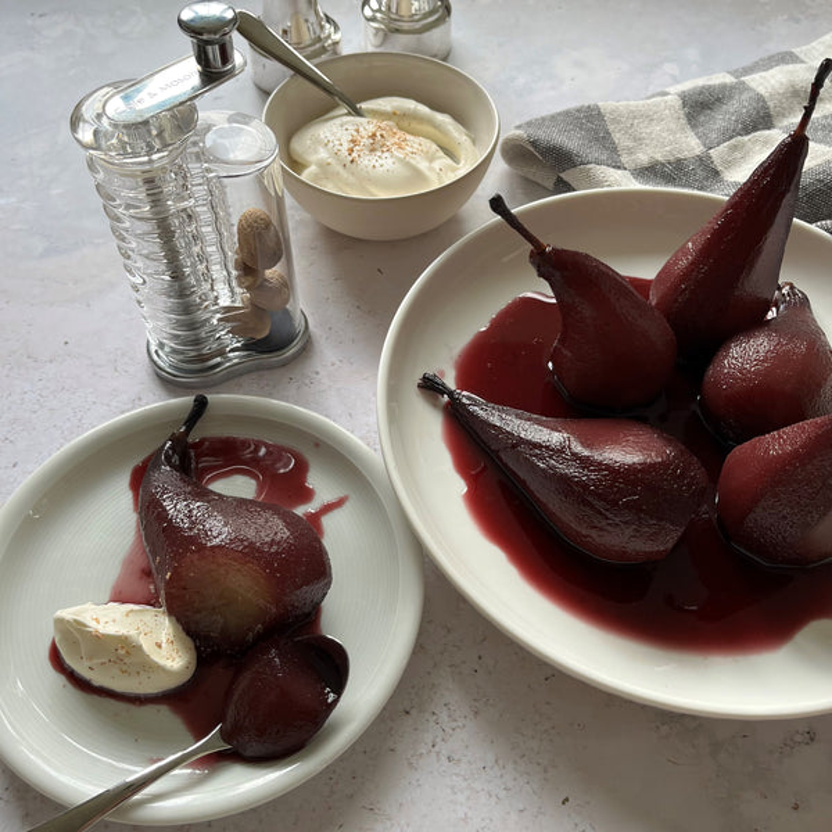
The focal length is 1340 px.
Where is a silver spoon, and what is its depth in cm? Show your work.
Location: (289, 57)
Edge pixels: (237, 15), (364, 115)
Size in pixels = sqrt((364 - 237)^2 + (115 - 15)^2) = 162 px
Real size: about 7.9 cm
Depth = focal length * real size / size in pixels = 1340 * 7.9 / 162 = 65.3 cm
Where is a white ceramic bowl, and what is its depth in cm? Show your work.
Location: (369, 86)
Edge pixels: (280, 150), (497, 128)
Size in pixels = sqrt((497 - 280)^2 + (150 - 128)^2) = 218 px
Real size: about 11.2 cm
Depth = focal length * real size / size in pixels = 1340 * 11.2 / 218 = 68.8 cm
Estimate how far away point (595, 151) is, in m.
0.714
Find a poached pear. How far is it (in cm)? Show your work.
Location: (588, 476)
Edge pixels: (419, 384), (688, 520)
Size in pixels = sqrt((688 - 419)^2 + (520 - 384)^2) = 301 px
Real size: about 12.0 cm
Depth = focal length * real size / size in pixels = 1340 * 12.0 / 301 = 53.4 cm
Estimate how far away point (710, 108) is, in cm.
75.2
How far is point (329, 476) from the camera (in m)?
0.587
